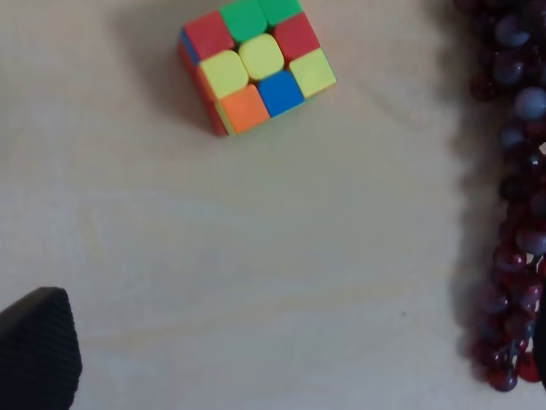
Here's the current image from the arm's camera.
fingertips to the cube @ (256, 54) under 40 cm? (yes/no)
yes
